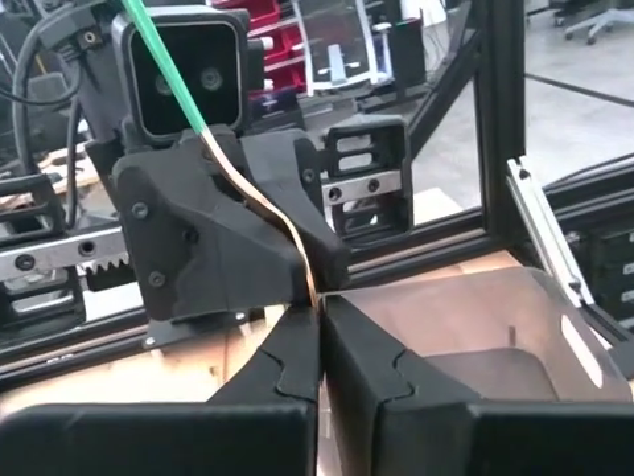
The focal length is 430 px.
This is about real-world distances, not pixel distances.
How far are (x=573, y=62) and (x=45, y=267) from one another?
418.3 cm

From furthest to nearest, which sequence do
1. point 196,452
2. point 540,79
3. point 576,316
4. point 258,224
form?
point 540,79
point 576,316
point 258,224
point 196,452

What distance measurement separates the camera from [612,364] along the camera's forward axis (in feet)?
1.103

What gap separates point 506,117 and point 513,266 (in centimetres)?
15.2

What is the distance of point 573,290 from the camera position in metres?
0.411

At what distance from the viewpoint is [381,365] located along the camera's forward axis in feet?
0.231

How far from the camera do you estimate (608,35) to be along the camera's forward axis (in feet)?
12.860

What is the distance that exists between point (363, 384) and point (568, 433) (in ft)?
0.109

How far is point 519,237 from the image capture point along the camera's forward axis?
0.473m

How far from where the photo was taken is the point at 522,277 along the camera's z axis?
1.451 ft

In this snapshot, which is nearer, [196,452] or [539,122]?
[196,452]

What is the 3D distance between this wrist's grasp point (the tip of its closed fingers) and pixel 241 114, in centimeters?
10.1

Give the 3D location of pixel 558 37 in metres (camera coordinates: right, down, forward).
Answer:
(2.266, -1.894, 4.232)

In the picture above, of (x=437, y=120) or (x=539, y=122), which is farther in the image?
(x=539, y=122)

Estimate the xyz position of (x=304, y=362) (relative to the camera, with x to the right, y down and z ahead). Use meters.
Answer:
(-0.002, 0.021, 0.070)

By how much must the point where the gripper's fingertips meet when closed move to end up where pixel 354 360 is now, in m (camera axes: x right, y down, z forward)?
(0.006, 0.001, -0.037)

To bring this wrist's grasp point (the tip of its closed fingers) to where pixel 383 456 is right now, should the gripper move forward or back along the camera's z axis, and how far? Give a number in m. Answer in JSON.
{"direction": "back", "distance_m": 0.049}

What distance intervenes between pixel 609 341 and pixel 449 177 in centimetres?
199.4

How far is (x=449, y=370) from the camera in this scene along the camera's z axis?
1.199 ft

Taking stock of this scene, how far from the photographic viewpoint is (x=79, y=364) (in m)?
0.479

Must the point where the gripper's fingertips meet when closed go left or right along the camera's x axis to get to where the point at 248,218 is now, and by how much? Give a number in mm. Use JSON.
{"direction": "left", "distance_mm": 20}

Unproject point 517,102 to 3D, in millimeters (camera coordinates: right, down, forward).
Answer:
(185, -126, 414)

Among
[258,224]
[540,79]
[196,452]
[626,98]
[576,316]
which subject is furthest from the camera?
[540,79]

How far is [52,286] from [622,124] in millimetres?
2994

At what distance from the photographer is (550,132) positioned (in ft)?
8.625

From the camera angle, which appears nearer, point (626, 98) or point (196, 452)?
point (196, 452)

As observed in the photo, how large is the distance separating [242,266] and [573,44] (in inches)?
187.49
